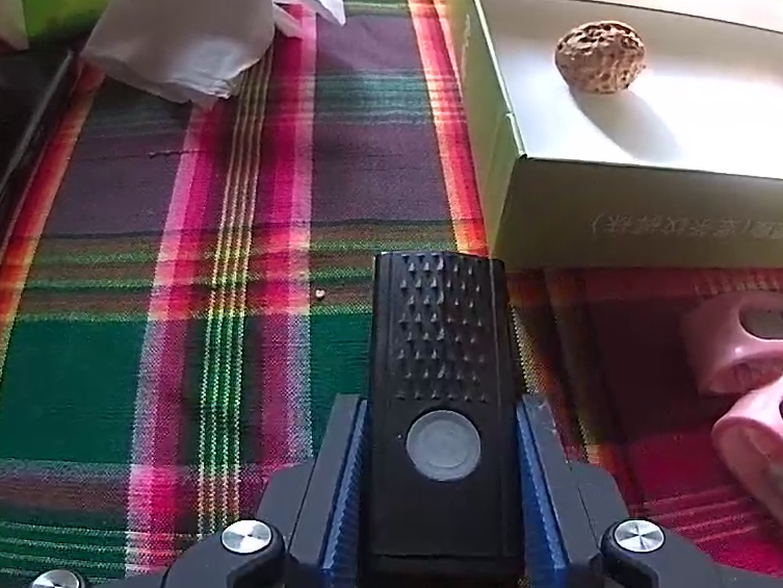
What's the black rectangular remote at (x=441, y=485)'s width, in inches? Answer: 1.0 in
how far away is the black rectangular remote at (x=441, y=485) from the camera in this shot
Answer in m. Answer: 0.100 m
